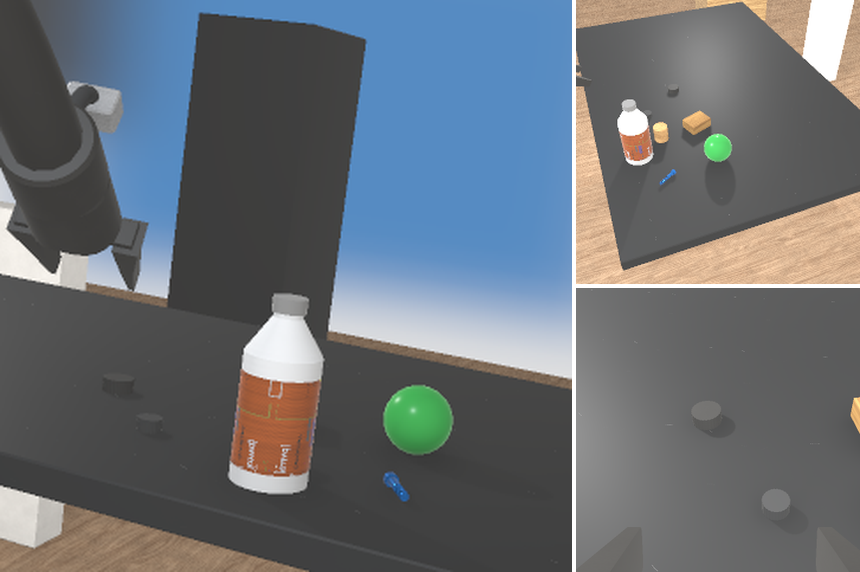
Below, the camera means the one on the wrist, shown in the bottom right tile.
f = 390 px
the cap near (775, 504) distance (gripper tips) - 19.7 centimetres
